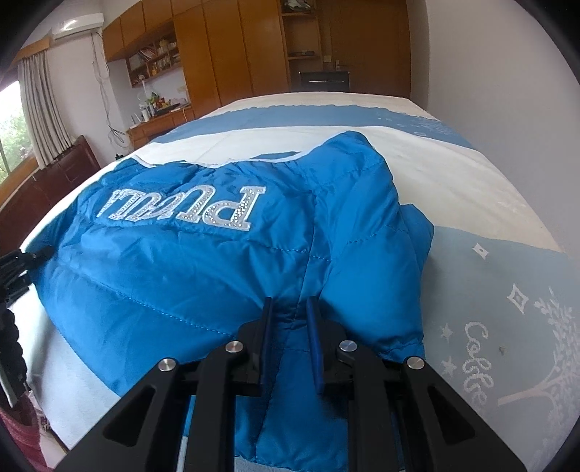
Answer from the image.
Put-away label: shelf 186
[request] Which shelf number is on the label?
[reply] Shelf 186
[request] Is it the point at (392,75) or the blue quilted jacket at (203,254) that's closer to the camera? Reply in plain English.
[reply] The nearer one is the blue quilted jacket at (203,254).
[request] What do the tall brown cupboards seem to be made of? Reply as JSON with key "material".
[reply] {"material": "wood"}
[request] How far does the point at (115,202) lie from the point of view of this shot? Reply in plain English.
[reply] Its depth is about 0.200 m.
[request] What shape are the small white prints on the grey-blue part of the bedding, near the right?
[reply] Star-shaped
[request] what is distance of the point at (334,85) to the camera
Reply in plain English.
[reply] 1.393 m, roughly.
[request] Identify whichever of the bed at (471,189) and the point at (389,189) lies farther from the camera. Reply in plain English.
[reply] I'd go with the bed at (471,189).
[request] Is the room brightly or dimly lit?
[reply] Brightly lit
